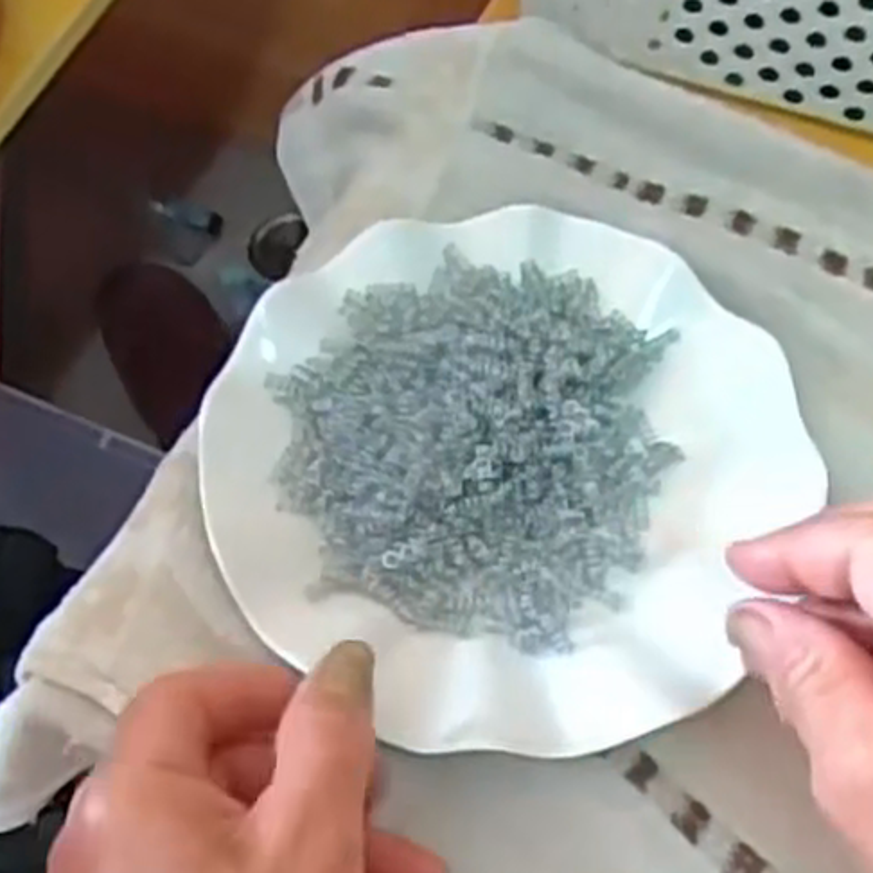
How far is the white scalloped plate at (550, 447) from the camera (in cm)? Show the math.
Opposite edges: (197, 482), (828, 482)
Actual span ≈ 19.8 cm
Span in pixels = 828 - 197 = 631 px
Focal length ≈ 1230 px
Depth = focal length * actual span / span in pixels = 1230 * 19.8 / 631 = 38.6 cm
